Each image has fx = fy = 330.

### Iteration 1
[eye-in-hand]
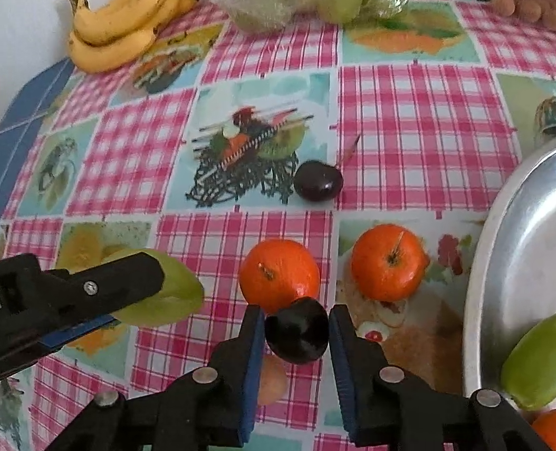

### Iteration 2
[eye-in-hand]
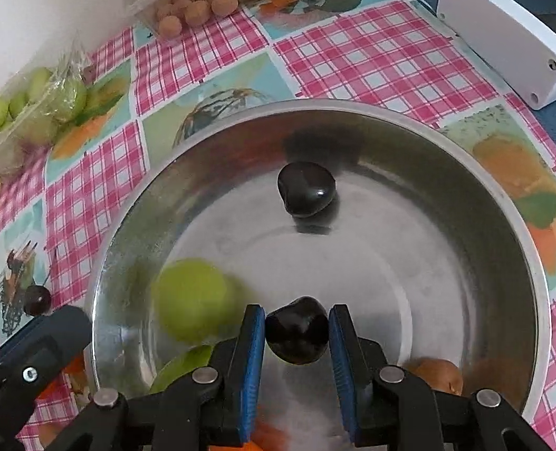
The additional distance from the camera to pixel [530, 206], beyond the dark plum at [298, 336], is 2.3 cm.
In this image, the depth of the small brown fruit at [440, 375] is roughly 11.6 cm.
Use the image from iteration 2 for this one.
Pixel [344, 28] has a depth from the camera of 22.0 cm.
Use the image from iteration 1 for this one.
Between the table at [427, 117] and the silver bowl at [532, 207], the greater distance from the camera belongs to the table.
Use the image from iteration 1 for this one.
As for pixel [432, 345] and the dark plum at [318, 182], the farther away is the dark plum at [318, 182].
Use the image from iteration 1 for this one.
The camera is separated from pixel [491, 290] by 14.0 cm.
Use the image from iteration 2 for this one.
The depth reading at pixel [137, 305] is 18.1 cm.
